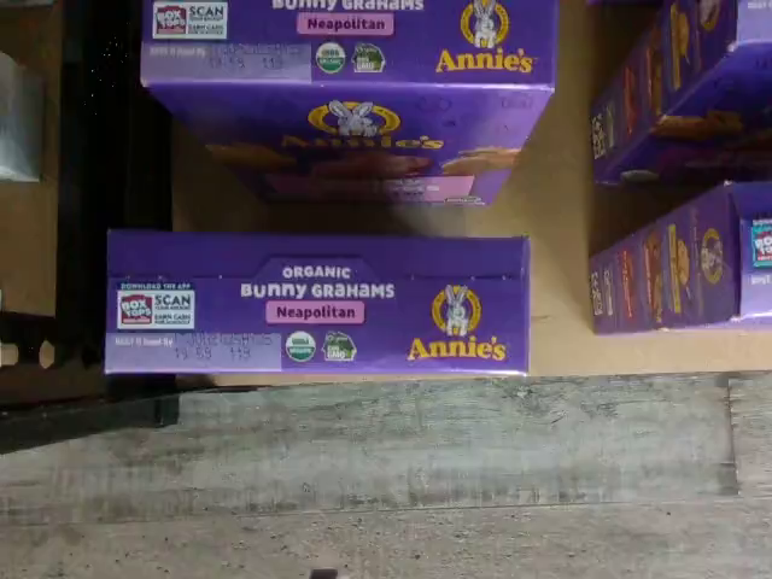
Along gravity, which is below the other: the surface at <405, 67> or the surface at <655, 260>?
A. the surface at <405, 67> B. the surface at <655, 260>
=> B
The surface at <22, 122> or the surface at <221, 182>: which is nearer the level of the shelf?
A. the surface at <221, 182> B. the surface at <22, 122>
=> A
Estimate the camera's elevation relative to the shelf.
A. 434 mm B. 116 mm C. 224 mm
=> A
